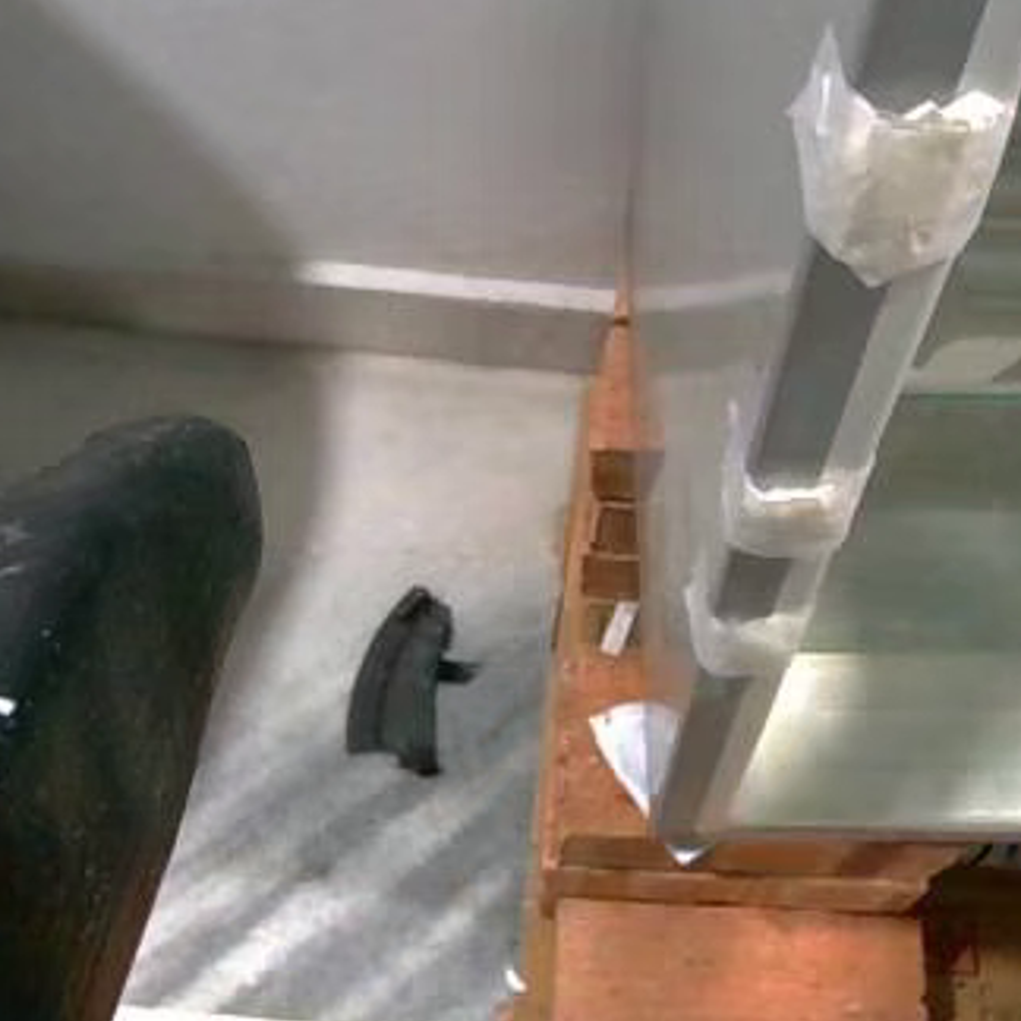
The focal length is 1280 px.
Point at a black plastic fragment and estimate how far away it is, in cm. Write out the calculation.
Position in the image: (392, 713)
Edge pixels: (388, 752), (440, 603)
Span in the image = sqrt((440 - 388)^2 + (752 - 603)^2) = 158 px
Physical span ≈ 10.6 cm
Depth = focal length * physical span / span in the image = 1280 * 10.6 / 158 = 85.9 cm
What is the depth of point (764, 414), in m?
0.309
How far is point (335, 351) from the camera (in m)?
0.998
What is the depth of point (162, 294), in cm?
96.3
